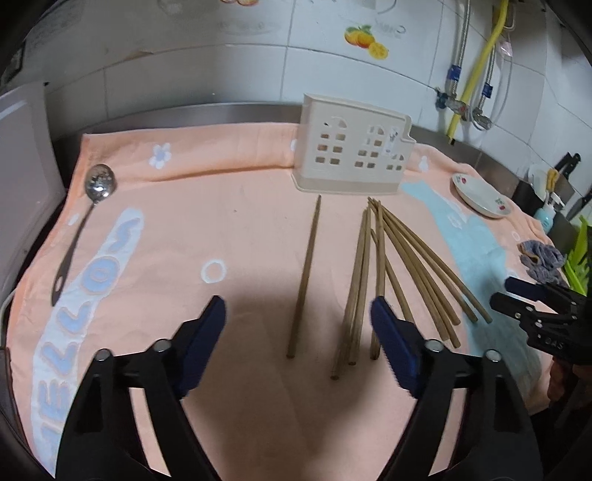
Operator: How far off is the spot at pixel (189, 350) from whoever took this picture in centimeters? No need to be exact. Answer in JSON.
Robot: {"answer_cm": 7}
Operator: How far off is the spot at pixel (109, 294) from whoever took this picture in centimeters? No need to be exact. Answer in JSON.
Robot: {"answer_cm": 16}
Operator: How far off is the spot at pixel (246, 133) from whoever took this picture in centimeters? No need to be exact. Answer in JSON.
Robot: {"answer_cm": 33}
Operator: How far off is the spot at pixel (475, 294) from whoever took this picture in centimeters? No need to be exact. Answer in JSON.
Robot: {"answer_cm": 22}
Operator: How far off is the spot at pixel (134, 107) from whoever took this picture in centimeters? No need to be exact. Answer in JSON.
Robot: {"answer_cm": 27}
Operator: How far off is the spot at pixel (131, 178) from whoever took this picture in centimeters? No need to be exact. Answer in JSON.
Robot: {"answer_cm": 30}
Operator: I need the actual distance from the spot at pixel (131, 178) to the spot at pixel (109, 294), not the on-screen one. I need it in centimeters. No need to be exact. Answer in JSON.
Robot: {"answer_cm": 23}
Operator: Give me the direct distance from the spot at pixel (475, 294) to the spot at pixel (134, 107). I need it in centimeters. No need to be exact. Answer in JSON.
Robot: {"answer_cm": 60}
